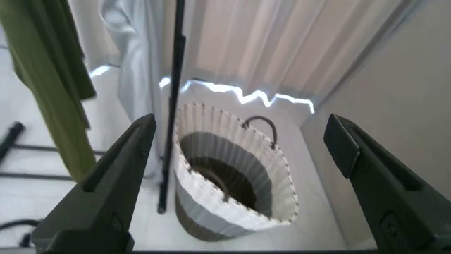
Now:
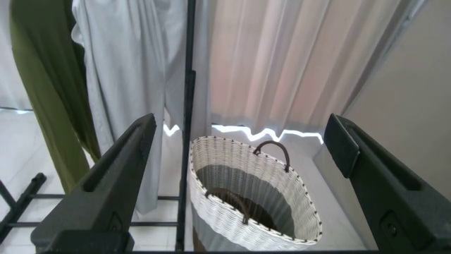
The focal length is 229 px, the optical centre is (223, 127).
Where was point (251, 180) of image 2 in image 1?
[237, 150]
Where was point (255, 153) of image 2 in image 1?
[243, 126]
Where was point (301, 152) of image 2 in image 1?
[290, 119]
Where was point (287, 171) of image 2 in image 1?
[273, 148]
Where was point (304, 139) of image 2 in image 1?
[294, 105]
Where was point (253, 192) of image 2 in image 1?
[237, 160]
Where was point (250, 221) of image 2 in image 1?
[230, 200]
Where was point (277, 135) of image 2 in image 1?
[269, 99]
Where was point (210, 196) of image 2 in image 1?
[193, 172]
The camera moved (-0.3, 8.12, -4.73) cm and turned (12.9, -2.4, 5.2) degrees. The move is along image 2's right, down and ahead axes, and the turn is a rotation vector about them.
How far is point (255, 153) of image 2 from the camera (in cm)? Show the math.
In image 1: (243, 126)
Lens distortion: small
With the camera's turn undone = (243, 126) rotated by (-12.9, 2.4, -5.2) degrees = (256, 176)
Parallax in y = 176 - 153 = 23 px
Pixels from centre = 176 - 127 = 49 px
Depth = (focal length · move down - pixels from centre · move ahead) / parallax = (229 · 8.12 - 49 · (-4.73)) / 23 = (1859.48 - (-231.77)) / 23 = 2091.25 / 23 = 90.9 cm
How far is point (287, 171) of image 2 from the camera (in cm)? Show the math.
In image 1: (273, 148)
Lens distortion: small
With the camera's turn undone = (273, 148) rotated by (-12.9, 2.4, -5.2) degrees = (290, 197)
Parallax in y = 197 - 171 = 26 px
Pixels from centre = 197 - 127 = 70 px
Depth = (focal length · move down - pixels from centre · move ahead) / parallax = (229 · 8.12 - 70 · (-4.73)) / 26 = (1859.48 - (-331.1)) / 26 = 2190.58 / 26 = 84.3 cm
